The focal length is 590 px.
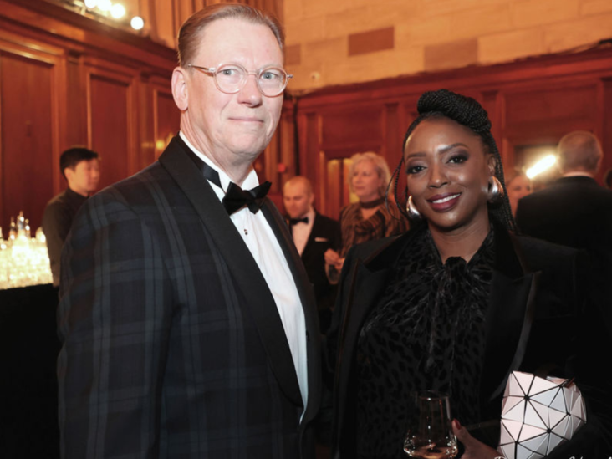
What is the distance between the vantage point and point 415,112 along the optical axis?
8.70 meters

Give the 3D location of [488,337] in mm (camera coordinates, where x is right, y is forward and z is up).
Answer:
(464, 1533, -274)

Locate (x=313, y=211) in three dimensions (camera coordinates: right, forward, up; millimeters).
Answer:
(57, 4877, 153)

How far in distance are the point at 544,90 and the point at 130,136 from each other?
5.44 m

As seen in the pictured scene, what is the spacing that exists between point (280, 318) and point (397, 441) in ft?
1.91

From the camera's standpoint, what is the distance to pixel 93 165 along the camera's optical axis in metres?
4.88

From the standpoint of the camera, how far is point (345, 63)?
934cm

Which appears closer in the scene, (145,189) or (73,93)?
(145,189)

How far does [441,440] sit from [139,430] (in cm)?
64

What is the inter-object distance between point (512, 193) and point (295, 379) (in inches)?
192

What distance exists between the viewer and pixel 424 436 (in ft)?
4.25

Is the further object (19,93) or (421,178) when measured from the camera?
(19,93)

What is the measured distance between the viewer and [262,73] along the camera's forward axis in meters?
1.36

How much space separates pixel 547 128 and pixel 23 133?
21.0ft

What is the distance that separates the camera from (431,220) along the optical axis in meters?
1.75

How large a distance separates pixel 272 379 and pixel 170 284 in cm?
32

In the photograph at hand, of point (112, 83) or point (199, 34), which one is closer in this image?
point (199, 34)

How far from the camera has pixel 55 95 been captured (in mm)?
6256

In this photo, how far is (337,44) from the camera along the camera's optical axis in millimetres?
9408

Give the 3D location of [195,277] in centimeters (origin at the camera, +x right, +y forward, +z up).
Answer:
(-23, 120, -10)

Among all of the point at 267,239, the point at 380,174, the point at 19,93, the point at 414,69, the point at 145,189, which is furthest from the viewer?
the point at 414,69

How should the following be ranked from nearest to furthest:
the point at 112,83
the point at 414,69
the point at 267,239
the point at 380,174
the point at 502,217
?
the point at 267,239 < the point at 502,217 < the point at 380,174 < the point at 112,83 < the point at 414,69

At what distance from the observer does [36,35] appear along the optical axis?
6008mm
